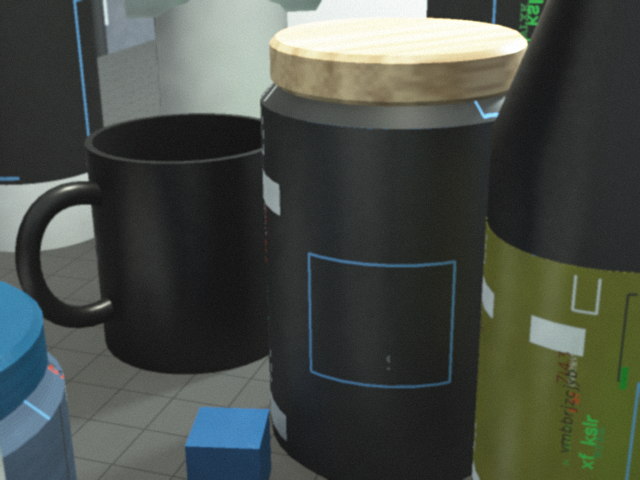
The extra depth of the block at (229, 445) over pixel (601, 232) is 4.0 inches.
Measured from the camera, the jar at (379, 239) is 11.0 inches away.
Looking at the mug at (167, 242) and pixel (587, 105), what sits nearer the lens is pixel (587, 105).
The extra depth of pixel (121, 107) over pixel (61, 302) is 19.2 inches.
